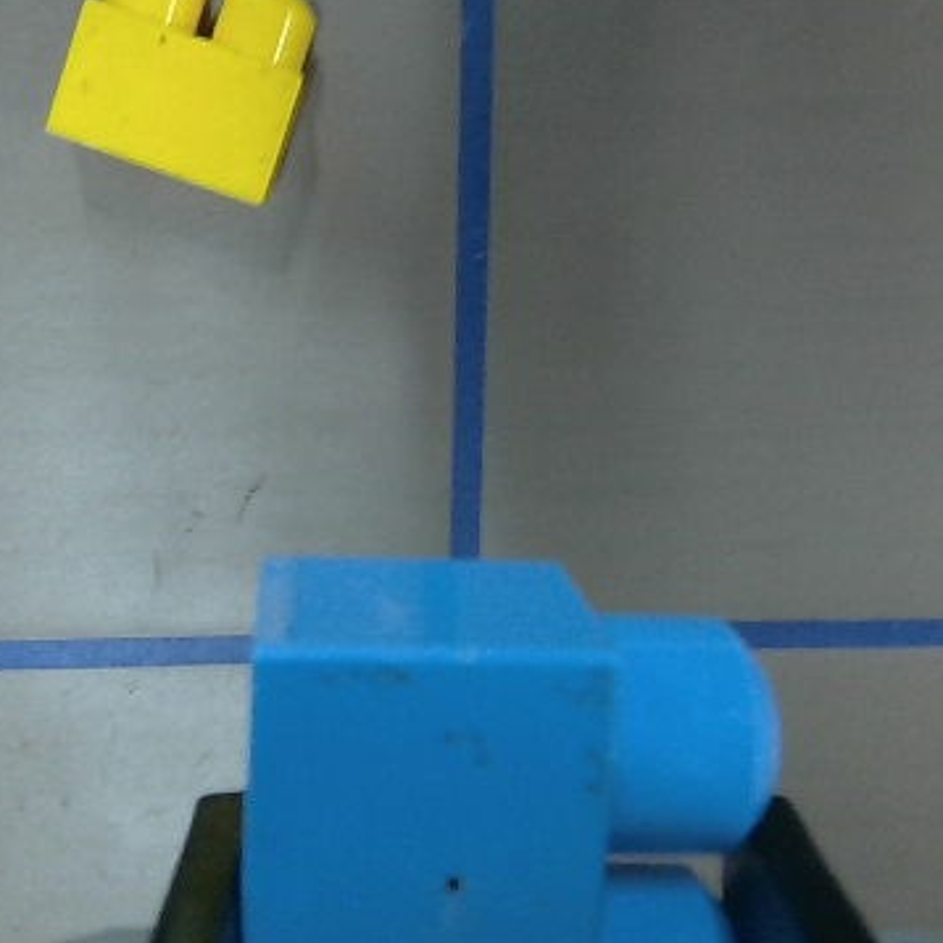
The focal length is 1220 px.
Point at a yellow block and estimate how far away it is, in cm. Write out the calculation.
Position in the image: (159, 96)
Opposite edges: (77, 29), (296, 105)
Size in pixels = √((296 - 77)² + (105 - 29)²) = 232 px
Physical size ≈ 6.6 cm
Depth = focal length · physical size / size in pixels = 1220 · 6.6 / 232 = 34.7 cm
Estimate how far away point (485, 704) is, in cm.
10.9
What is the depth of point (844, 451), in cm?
40.7
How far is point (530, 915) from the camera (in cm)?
11.1
